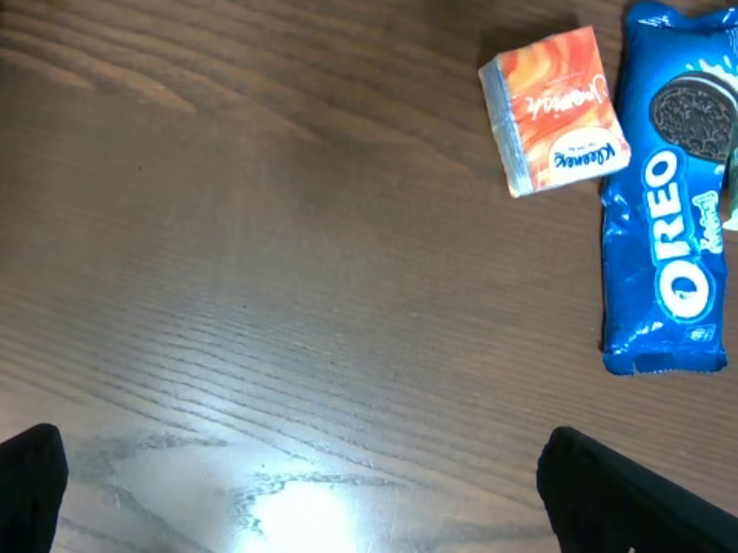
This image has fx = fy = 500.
What distance is the blue packet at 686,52 from the robot's fingertips?
Answer:
Roughly 28.4 centimetres.
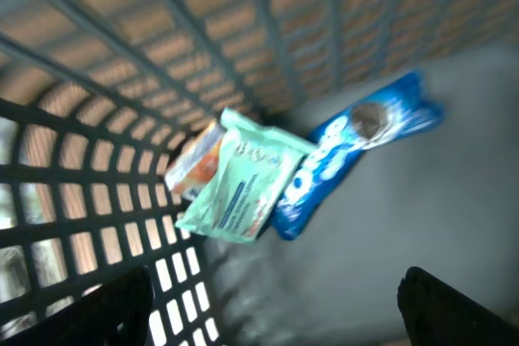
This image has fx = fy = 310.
What distance is the green packet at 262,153 from the robot's fingertips?
Answer:
Roughly 17.7 centimetres.
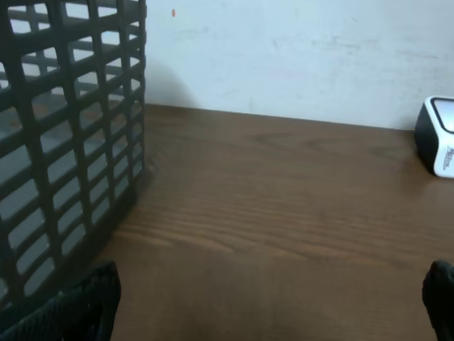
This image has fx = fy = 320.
What distance is the grey basket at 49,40 from the robot's fingertips?
Answer:
Roughly 18.2 centimetres.
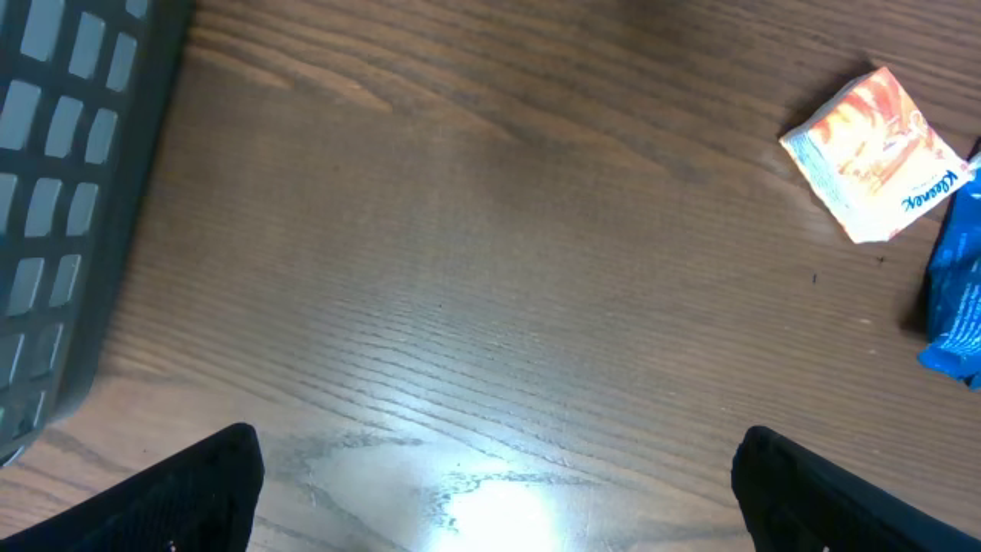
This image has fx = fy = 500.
What distance is the small orange packet at 880,167 from the robot's fingertips?
Answer:
Roughly 26.7 centimetres.
